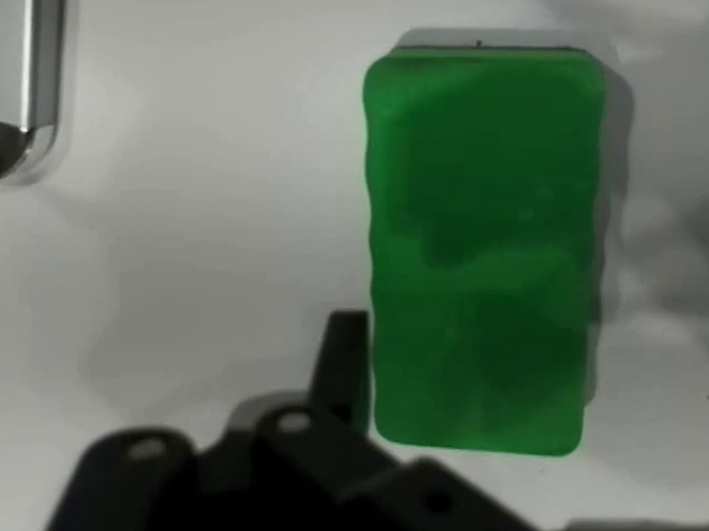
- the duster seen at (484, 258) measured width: 55 mm.
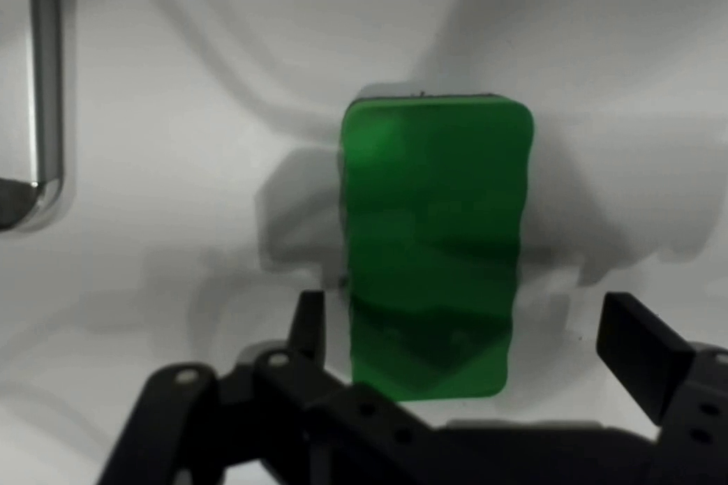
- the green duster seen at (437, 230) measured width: 55 mm.
